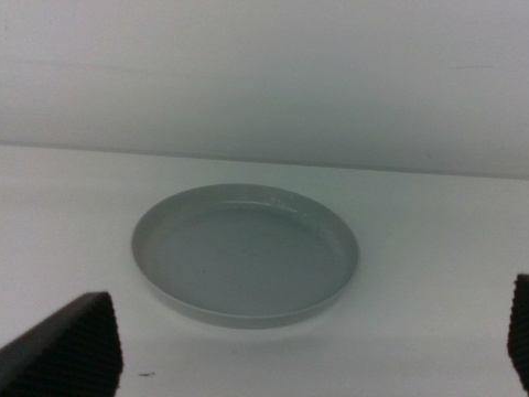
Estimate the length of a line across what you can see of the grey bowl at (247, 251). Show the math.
Real span ≈ 18.6 cm
Edges: (135, 256), (357, 256)
Span in the image = 357 − 135 = 222 px
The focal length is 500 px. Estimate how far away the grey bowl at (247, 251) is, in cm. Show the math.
Depth = focal length × real span ÷ span in the image = 500 × 18.6 ÷ 222 = 41.9 cm
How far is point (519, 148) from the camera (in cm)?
67.3
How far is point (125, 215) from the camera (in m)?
0.457
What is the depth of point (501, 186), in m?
0.617
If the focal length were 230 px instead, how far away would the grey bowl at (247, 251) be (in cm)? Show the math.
Depth = focal length × real span ÷ span in the image = 230 × 18.6 ÷ 222 = 19.3 cm
